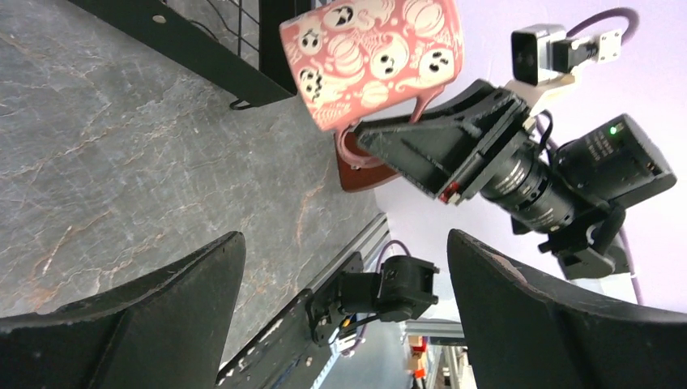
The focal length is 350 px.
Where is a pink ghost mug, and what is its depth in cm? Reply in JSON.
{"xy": [375, 53], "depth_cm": 23.6}
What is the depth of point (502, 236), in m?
0.752
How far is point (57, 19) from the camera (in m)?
0.238
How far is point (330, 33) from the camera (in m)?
0.238
